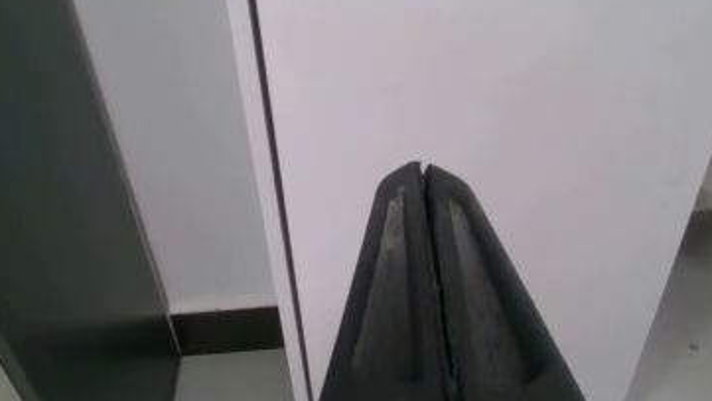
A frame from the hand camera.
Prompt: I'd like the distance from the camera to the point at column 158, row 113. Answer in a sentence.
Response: The photo places the point at column 158, row 113 at a depth of 0.734 meters.

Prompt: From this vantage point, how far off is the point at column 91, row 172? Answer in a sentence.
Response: Along the camera's viewing axis, the point at column 91, row 172 is 0.679 meters out.

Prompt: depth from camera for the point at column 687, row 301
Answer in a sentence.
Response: The range from the camera to the point at column 687, row 301 is 0.765 meters.

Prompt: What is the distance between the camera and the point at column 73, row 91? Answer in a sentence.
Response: From the viewpoint of this photo, the point at column 73, row 91 is 0.653 meters away.

